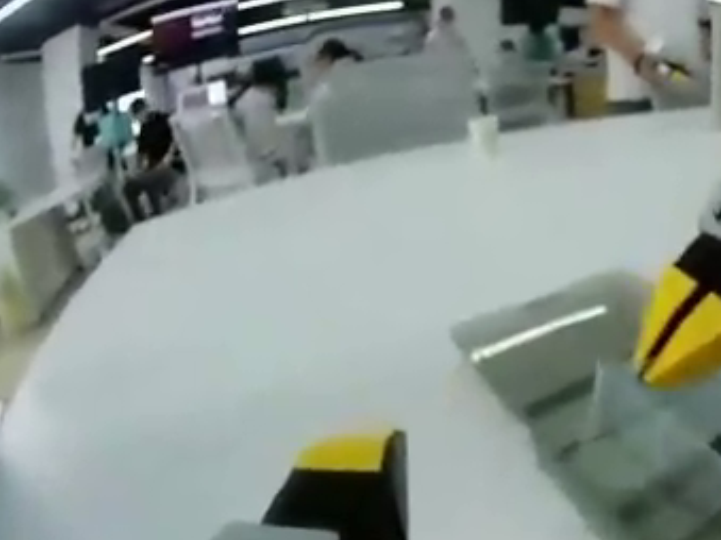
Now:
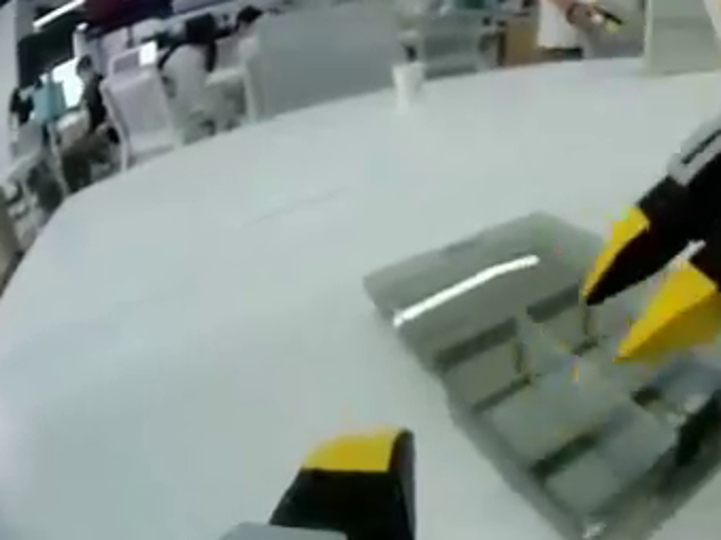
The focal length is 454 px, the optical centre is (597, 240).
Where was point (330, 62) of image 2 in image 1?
[403, 112]
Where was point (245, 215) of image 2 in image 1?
[323, 259]
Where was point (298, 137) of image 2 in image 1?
[374, 184]
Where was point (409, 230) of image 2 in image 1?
[490, 282]
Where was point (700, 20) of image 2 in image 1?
out of view
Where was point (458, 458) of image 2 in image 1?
[539, 498]
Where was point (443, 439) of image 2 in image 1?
[526, 480]
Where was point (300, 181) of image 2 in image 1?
[379, 229]
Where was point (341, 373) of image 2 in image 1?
[424, 416]
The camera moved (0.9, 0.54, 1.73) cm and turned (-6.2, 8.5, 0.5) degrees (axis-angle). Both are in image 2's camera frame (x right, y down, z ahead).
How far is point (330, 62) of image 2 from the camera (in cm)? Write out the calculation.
In image 1: (403, 112)
Lens distortion: too large to triangulate
Estimated depth: about 104.8 cm
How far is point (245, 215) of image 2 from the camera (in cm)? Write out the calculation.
In image 1: (323, 259)
Lens distortion: too large to triangulate
Estimated depth: about 43.2 cm
